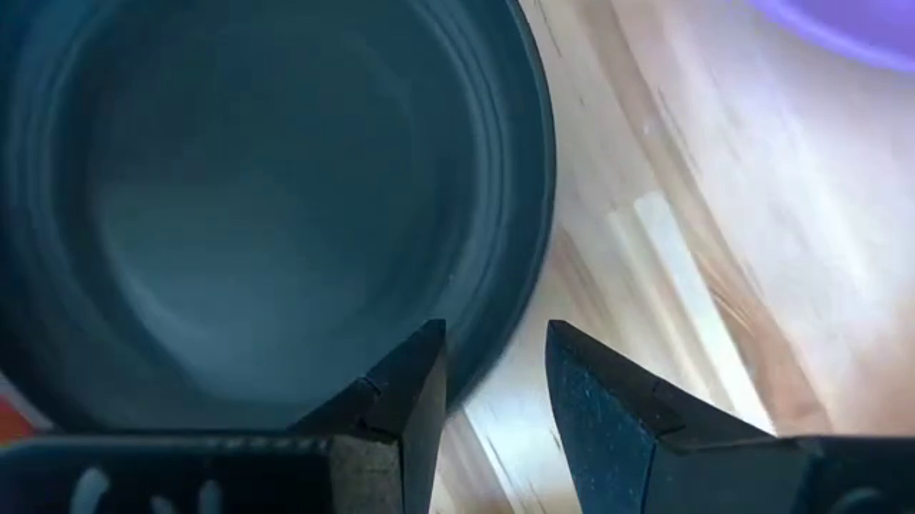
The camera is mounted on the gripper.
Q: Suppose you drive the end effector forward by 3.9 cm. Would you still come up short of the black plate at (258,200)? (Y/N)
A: Y
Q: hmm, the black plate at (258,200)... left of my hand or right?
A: left
